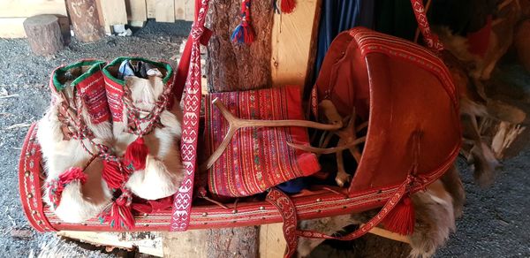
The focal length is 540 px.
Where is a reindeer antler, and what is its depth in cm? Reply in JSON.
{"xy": [255, 123], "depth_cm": 118.0}
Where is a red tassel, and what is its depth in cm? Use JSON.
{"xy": [64, 183], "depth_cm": 99.8}
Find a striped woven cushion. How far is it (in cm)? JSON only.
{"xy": [257, 144], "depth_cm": 116.9}
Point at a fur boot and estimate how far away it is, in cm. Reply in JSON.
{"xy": [76, 141], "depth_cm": 103.4}
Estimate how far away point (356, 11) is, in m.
1.271
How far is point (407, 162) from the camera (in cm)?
110.1
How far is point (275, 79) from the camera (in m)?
1.343
